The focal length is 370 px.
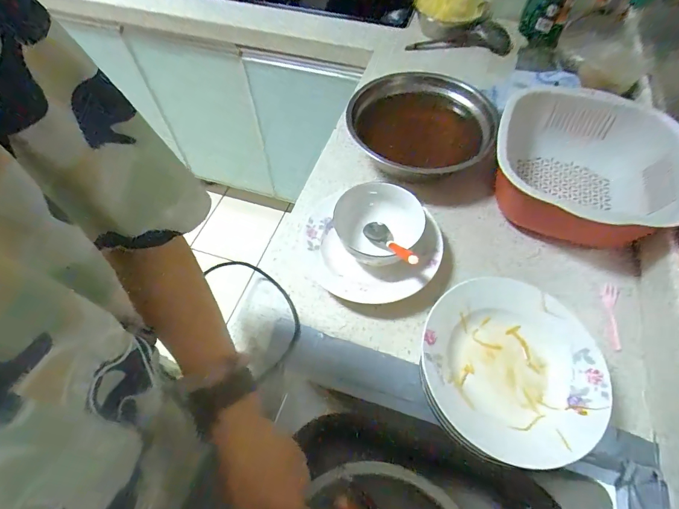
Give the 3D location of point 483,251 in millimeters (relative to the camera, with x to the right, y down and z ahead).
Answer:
(224, -4, 578)

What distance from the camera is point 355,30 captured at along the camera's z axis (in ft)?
3.067

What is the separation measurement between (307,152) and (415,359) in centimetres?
95.7

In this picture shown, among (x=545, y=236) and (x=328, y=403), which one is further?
(x=545, y=236)

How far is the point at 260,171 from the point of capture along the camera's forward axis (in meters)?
1.422

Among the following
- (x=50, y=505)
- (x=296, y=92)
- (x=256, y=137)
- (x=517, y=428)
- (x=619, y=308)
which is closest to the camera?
(x=50, y=505)

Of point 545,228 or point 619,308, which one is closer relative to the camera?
point 619,308

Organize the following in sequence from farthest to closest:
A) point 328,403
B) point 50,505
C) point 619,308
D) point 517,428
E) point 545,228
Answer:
point 545,228 → point 619,308 → point 328,403 → point 517,428 → point 50,505

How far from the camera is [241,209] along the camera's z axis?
1.634 metres

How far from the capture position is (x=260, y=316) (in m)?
0.518

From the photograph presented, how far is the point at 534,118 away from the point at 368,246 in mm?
379

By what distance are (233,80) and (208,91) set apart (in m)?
0.139

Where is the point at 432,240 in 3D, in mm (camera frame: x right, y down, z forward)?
(134, -20, 534)

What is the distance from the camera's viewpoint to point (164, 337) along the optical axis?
0.317 metres

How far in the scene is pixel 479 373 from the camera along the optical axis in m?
0.427

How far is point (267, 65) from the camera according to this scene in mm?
1023

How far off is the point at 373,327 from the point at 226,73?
3.212ft

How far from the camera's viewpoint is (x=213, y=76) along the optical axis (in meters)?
1.153

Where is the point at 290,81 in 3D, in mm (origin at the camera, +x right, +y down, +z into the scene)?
(-135, -483, 1038)

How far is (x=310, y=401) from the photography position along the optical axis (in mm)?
452

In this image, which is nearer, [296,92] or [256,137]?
[296,92]

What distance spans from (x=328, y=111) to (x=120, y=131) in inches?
36.41

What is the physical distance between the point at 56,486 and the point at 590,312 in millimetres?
594
